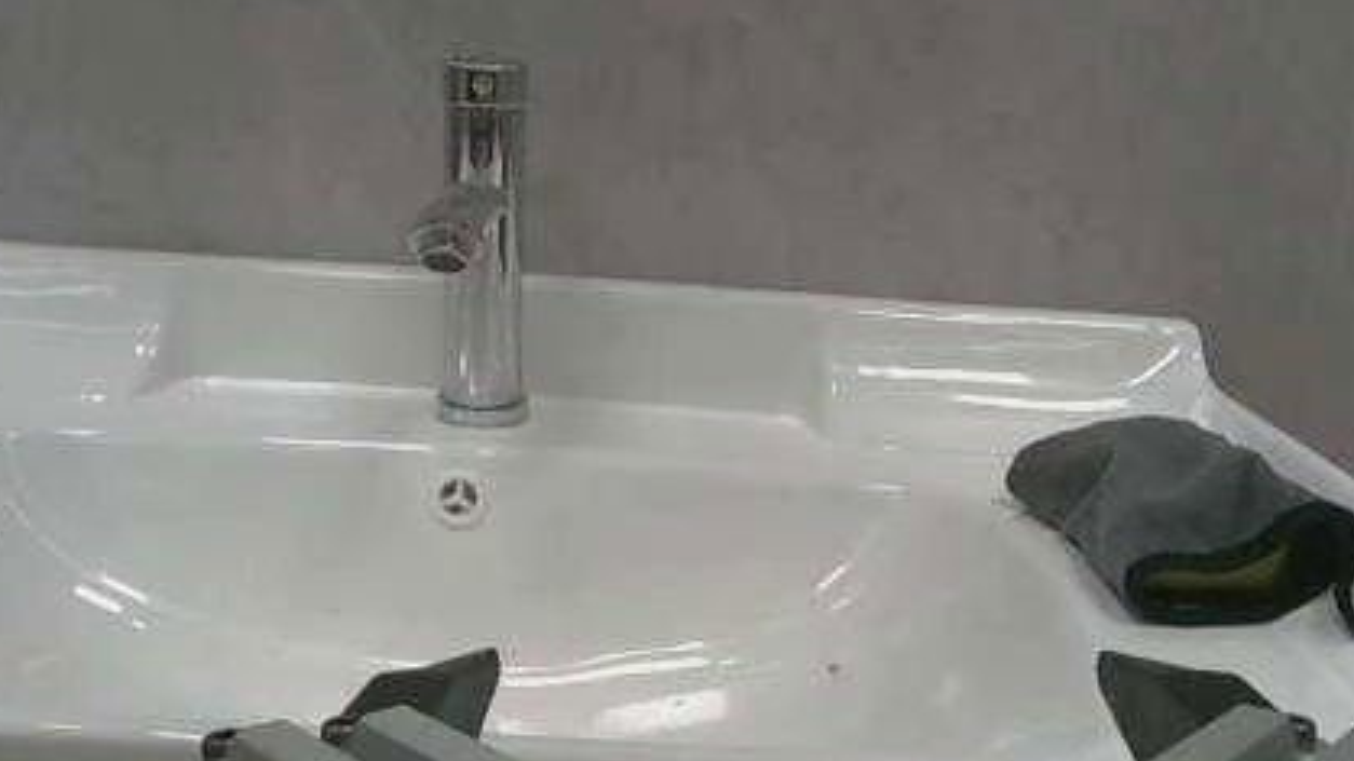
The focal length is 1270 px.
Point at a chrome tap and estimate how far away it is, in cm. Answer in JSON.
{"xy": [464, 238], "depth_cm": 55.9}
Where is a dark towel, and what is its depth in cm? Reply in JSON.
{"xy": [1177, 513], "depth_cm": 49.1}
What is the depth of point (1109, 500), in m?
0.519
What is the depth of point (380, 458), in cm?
64.3
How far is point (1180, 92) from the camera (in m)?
0.727
